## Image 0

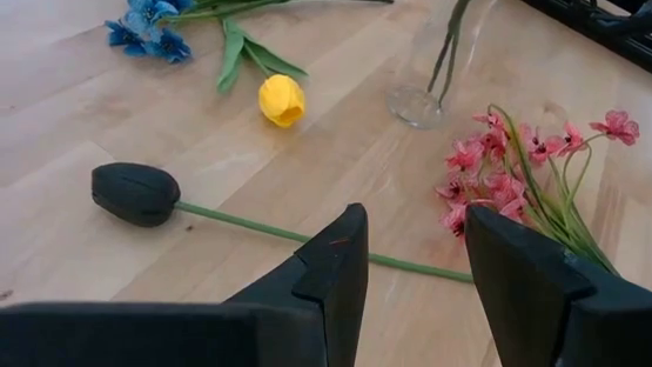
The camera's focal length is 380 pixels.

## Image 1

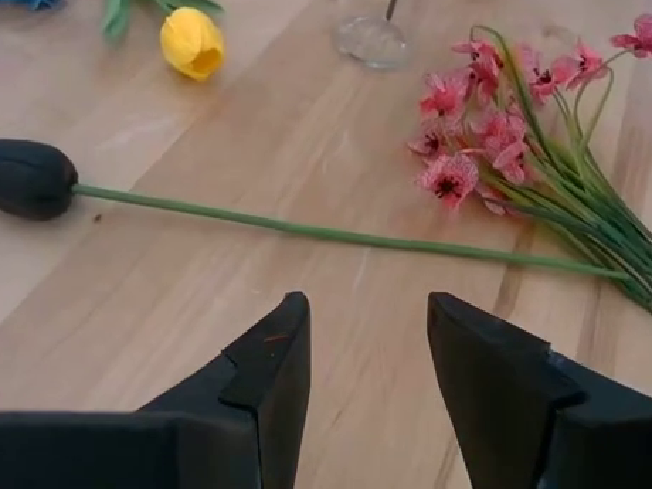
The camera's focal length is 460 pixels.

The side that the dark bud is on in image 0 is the left.
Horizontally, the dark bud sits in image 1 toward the left.
